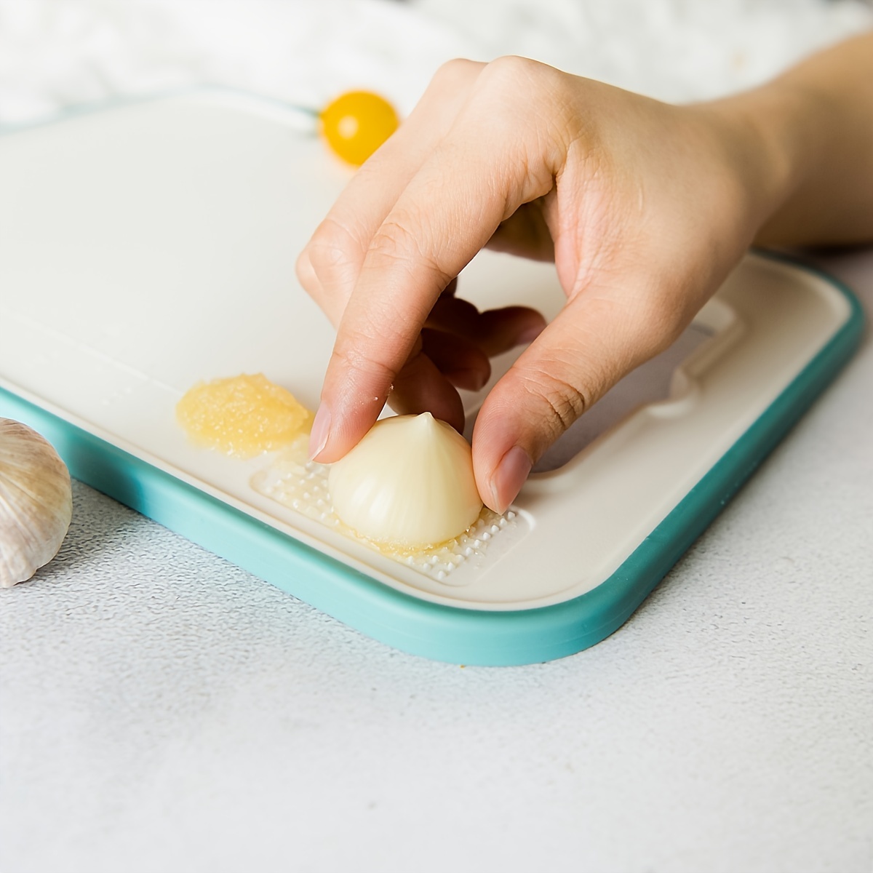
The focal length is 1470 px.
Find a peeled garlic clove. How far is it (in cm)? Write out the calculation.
Location: (407, 484)
Endpoints: (329, 489), (474, 479)
Size in pixels = √((474 - 329)² + (489 - 479)²) = 145 px
True size ≈ 2.9 cm
Depth = focal length × true size / size in pixels = 1470 × 2.9 / 145 = 29.4 cm
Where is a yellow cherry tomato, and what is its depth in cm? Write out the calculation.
Location: (358, 125)
Endpoints: (327, 143), (390, 105)
Size in pixels = √((390 - 327)² + (143 - 105)²) = 74 px
True size ≈ 2.3 cm
Depth = focal length × true size / size in pixels = 1470 × 2.3 / 74 = 45.7 cm
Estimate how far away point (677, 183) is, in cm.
31.4
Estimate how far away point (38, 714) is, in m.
0.265
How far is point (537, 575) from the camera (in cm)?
28.7
